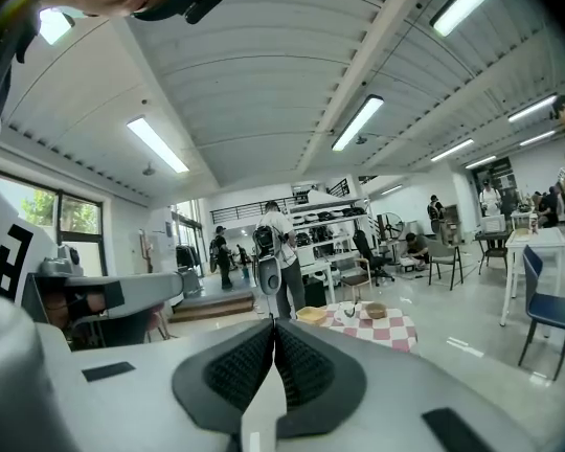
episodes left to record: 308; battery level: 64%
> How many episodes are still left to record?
There are 308 episodes left to record.
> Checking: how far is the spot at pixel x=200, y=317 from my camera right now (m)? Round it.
2.6 meters
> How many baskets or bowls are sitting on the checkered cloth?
There are two on the checkered cloth.
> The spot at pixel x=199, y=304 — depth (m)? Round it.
2.8 meters
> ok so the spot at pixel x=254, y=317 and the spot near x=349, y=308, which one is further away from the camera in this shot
the spot at pixel x=254, y=317
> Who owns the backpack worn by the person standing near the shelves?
Can't tell from the photo.
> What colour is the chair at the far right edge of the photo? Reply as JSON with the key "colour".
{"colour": "blue"}
